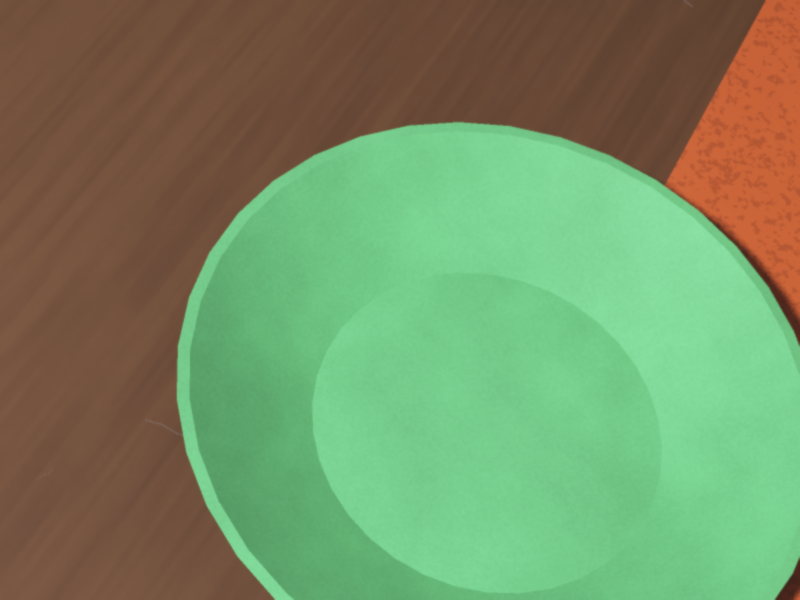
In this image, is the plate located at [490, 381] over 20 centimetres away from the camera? Yes
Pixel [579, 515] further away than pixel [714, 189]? No
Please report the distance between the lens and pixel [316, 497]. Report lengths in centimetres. 44 centimetres
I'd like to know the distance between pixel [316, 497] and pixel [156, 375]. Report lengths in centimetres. 5 centimetres
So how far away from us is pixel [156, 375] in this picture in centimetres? 46 centimetres
